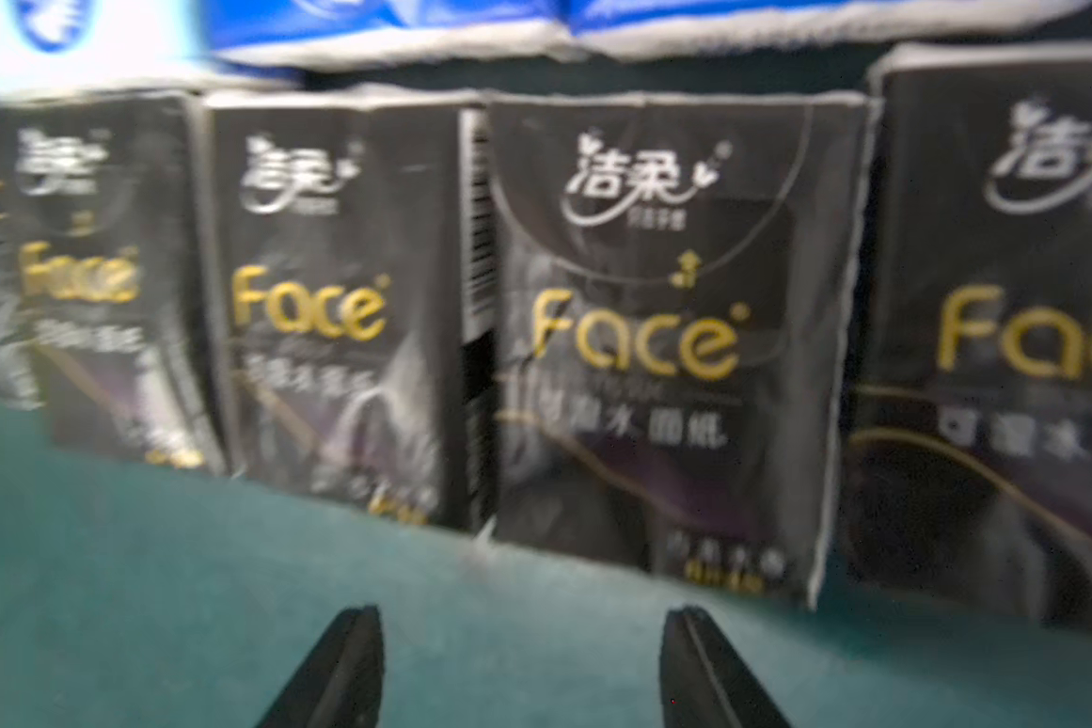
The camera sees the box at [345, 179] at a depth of 9.0 cm.
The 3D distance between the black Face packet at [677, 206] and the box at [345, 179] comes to 4.5 cm.
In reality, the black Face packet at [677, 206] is 4.3 cm wide.
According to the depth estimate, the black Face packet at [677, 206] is 7.7 cm from the camera.
